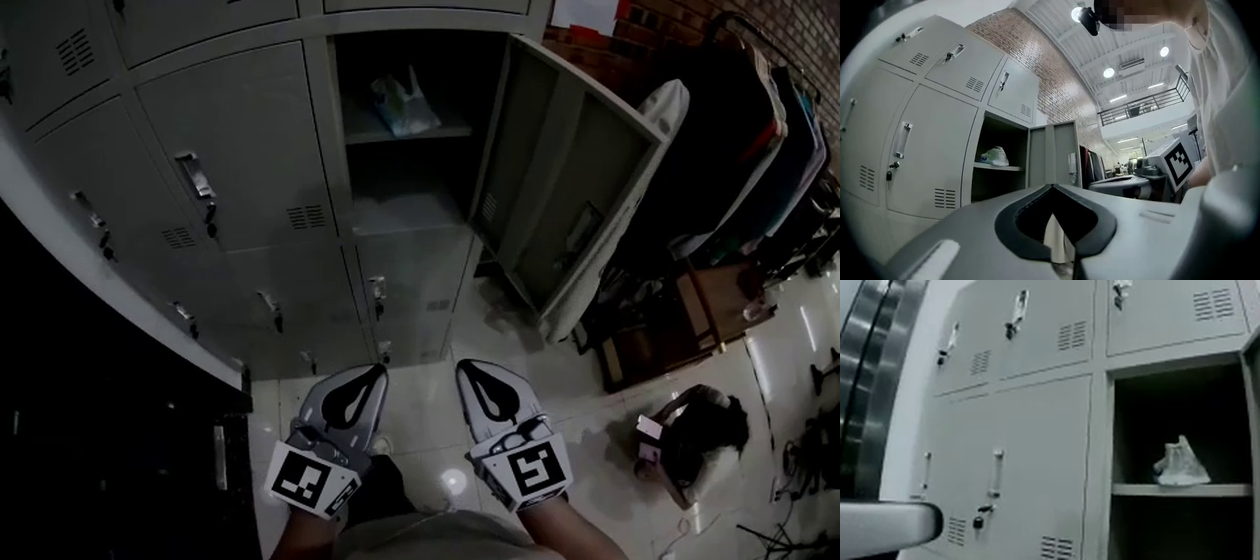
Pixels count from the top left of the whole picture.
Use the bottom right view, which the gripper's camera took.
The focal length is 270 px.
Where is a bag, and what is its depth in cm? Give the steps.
Pixel: (1180, 460)
Edge pixels: (1157, 482), (1196, 457)
Apparent span = sqrt((1196 - 1157)**2 + (482 - 457)**2) = 46 px
True span ~ 8.0 cm
Distance = focal length * true span / apparent span = 270 * 8.0 / 46 = 47.0 cm
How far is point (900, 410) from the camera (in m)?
0.738
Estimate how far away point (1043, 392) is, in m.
0.574
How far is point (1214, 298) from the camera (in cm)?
43.8
